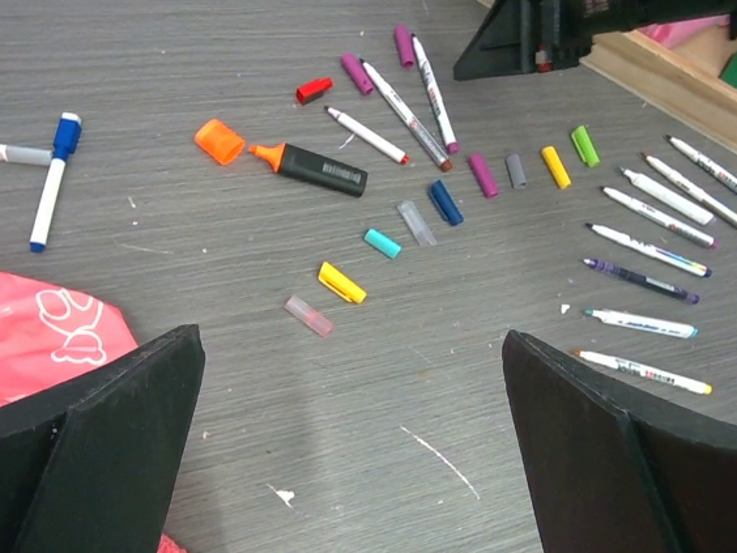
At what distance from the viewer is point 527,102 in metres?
0.517

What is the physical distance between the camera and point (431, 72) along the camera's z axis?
0.499 meters

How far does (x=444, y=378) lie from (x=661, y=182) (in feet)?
1.059

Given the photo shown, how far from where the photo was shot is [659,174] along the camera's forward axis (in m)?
0.529

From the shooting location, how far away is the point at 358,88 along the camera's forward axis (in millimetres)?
471

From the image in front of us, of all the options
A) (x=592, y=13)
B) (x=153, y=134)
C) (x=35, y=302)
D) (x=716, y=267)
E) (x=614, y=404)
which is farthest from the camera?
(x=716, y=267)

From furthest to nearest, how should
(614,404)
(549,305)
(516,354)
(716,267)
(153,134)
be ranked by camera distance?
(716,267) > (549,305) > (153,134) > (516,354) > (614,404)

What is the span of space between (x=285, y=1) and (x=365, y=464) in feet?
1.381

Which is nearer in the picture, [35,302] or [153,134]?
[35,302]

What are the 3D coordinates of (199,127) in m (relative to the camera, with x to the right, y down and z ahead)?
(-0.140, -0.123, 0.421)

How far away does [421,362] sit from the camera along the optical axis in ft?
1.324

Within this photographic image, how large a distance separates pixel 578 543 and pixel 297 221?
0.345 meters

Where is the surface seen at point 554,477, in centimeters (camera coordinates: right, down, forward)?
(4.0, 4.3, 11.0)

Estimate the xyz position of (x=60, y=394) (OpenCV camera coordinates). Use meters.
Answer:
(-0.056, 0.021, 0.091)

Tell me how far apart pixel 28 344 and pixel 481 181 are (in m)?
0.375

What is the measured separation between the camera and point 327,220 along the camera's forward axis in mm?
422

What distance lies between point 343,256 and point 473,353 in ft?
0.433

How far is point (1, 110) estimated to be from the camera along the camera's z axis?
38.5 centimetres

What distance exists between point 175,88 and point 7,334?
0.234 m

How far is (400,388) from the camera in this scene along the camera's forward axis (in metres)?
0.393

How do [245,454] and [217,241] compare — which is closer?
[245,454]

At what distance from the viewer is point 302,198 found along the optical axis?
424 mm

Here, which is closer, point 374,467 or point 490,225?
point 374,467
